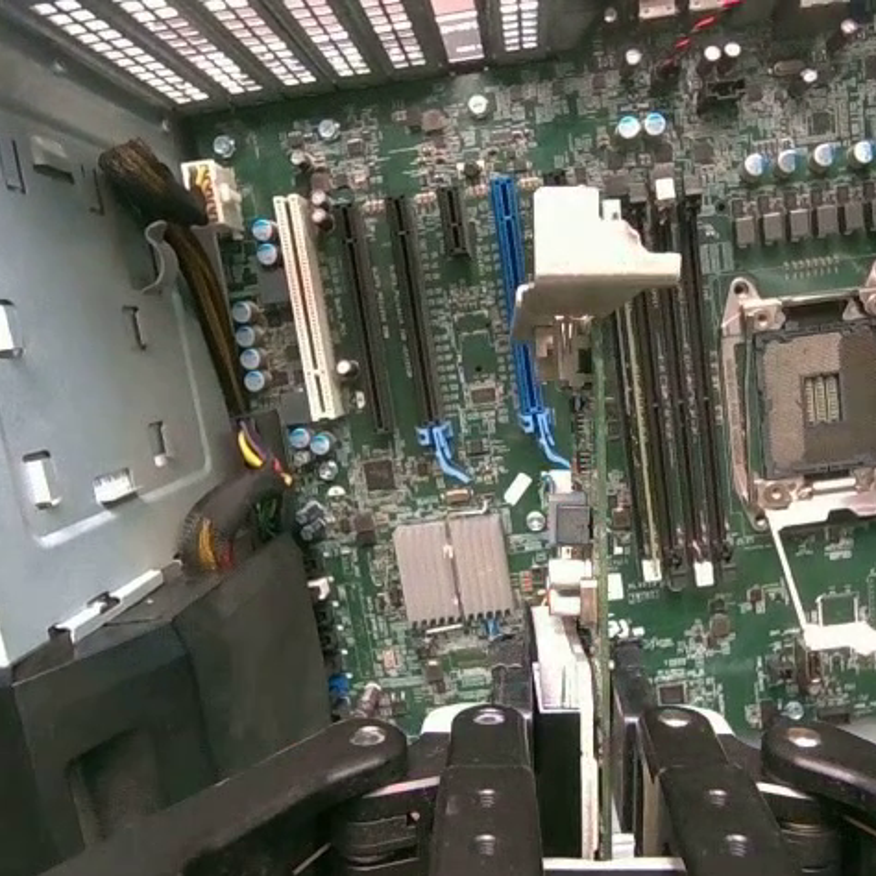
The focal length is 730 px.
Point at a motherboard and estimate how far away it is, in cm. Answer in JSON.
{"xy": [431, 389], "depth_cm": 28.5}
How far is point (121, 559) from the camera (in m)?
0.211
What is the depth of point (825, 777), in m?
0.093
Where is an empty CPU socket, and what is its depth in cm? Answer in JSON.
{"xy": [821, 389], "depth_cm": 29.1}
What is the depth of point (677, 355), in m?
0.288
